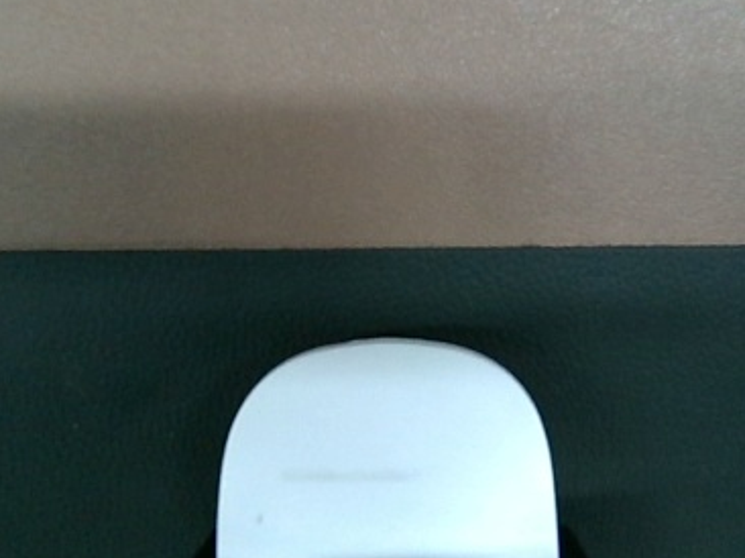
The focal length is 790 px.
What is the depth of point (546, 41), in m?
0.140
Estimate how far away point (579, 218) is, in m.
0.148
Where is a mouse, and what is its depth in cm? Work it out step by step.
Pixel: (391, 528)
Opposite edges: (216, 539), (558, 539)
Apparent span = 558 - 216 = 342 px
Physical span: about 5.7 cm
Depth = focal length * physical span / apparent span = 790 * 5.7 / 342 = 13.2 cm
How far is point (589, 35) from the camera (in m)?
0.140
